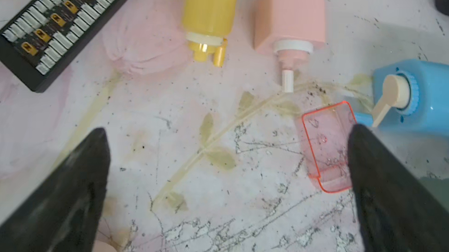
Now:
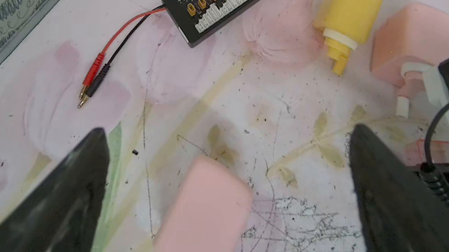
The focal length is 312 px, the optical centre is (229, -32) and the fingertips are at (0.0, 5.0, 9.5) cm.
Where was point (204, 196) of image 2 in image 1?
out of view
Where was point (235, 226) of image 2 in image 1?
out of view
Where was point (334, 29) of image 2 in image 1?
[193, 31]
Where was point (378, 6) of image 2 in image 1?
out of view
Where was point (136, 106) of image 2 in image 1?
out of view
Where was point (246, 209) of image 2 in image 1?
out of view
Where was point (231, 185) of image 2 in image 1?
out of view
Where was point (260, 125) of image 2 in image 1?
[138, 155]
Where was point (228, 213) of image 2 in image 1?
out of view
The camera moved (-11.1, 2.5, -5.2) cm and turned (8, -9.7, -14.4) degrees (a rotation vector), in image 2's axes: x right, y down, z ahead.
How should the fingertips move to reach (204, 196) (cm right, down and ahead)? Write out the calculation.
Same point in image 1: out of view, so can't triangulate
Estimated depth ≈ 22.6 cm
Right of the camera ≈ -1.8 cm
Down from the camera ≈ 15.6 cm
Offset = (right, down, depth) - fingertips = (-1.8, 15.6, 22.6) - (0.0, 5.0, 9.5) = (-1.8, 10.6, 13.1) cm
Between the fingers? no
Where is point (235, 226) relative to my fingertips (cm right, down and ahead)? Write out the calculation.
Same point in image 1: out of view, so can't triangulate
Estimated depth ≈ 21.9 cm
Right of the camera ≈ 0.4 cm
Down from the camera ≈ 17.1 cm
Offset = (right, down, depth) - fingertips = (0.4, 17.1, 21.9) - (0.0, 5.0, 9.5) = (0.4, 12.1, 12.4) cm
Between the fingers? no
